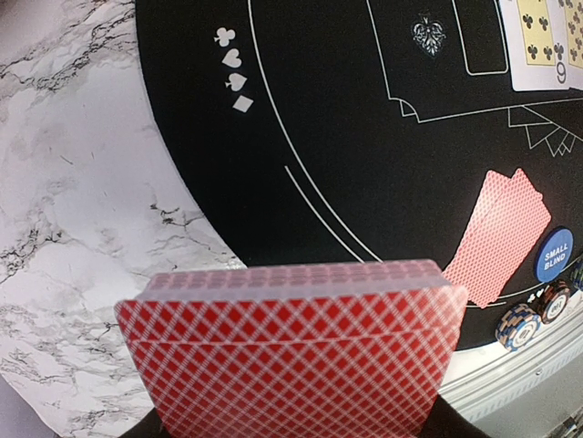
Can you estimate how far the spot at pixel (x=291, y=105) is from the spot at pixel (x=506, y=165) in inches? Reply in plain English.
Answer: Around 5.3 in.
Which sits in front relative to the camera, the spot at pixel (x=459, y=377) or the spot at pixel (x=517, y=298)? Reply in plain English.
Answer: The spot at pixel (x=517, y=298).
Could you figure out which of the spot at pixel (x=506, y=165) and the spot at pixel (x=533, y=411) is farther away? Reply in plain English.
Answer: It's the spot at pixel (x=533, y=411).
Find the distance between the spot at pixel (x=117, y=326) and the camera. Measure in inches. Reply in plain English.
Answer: That's 6.6 in.
